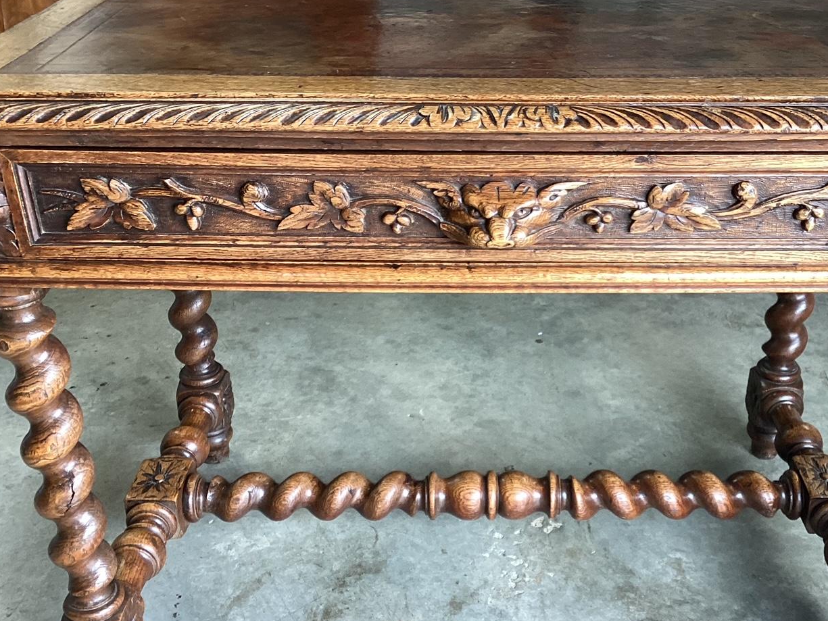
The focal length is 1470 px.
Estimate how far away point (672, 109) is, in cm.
130.8
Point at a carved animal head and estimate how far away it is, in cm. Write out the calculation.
Pixel: (500, 211)
Opposite edges: (443, 215), (586, 183)
Apparent span = sqrt((586 - 443)^2 + (215 - 183)^2) = 147 px
Physical span: about 13.4 cm
Depth = focal length * physical span / apparent span = 1470 * 13.4 / 147 = 134.0 cm
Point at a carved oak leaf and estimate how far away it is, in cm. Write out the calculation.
Pixel: (672, 211)
Opposite edges: (635, 211), (716, 217)
Apparent span = sqrt((716 - 635)^2 + (217 - 211)^2) = 81 px
Physical span: about 7.5 cm
Depth = focal length * physical span / apparent span = 1470 * 7.5 / 81 = 136.1 cm
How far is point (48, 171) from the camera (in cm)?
135.4
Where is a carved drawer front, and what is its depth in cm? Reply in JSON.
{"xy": [502, 204], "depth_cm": 134.8}
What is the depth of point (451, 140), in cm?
131.8
